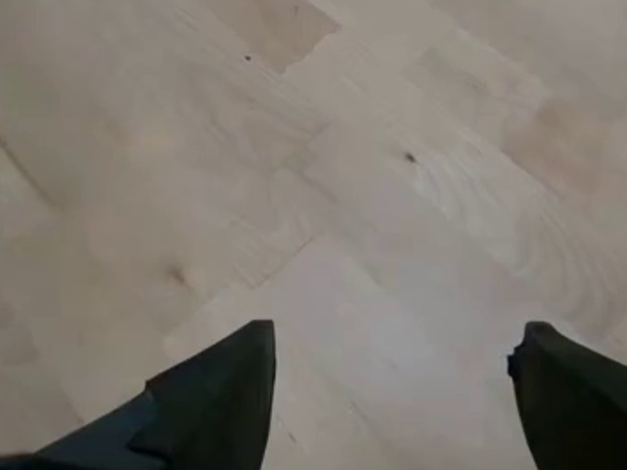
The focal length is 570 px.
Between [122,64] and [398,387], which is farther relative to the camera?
[122,64]

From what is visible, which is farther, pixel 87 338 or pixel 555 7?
pixel 555 7

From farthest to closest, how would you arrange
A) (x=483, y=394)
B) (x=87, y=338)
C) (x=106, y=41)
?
(x=106, y=41)
(x=87, y=338)
(x=483, y=394)

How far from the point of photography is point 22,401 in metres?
0.271

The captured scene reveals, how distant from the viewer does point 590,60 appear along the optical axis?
0.303m

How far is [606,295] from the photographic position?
0.251 metres

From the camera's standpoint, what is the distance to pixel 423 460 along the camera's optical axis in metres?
0.235

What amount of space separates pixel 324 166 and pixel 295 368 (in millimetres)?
105

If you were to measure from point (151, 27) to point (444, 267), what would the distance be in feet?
0.760

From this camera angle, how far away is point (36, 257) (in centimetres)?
30.1

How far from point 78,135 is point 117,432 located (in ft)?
0.980

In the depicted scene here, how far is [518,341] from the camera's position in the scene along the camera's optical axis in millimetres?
250

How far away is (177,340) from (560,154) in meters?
0.209

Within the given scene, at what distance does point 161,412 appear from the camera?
67 millimetres

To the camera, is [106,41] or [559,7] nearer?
[559,7]

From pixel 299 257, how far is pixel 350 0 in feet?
0.544

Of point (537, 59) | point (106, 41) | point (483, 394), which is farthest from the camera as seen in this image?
point (106, 41)

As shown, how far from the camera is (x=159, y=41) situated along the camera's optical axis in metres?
0.350

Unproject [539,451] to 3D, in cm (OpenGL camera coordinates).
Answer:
(3.7, -3.6, -9.1)

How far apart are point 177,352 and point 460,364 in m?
0.130

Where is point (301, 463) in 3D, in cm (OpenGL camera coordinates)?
(-0.5, -9.7, -24.2)

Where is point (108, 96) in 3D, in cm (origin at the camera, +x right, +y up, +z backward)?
(-11.8, 8.0, -33.8)

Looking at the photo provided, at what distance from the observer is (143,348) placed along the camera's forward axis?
27.3cm
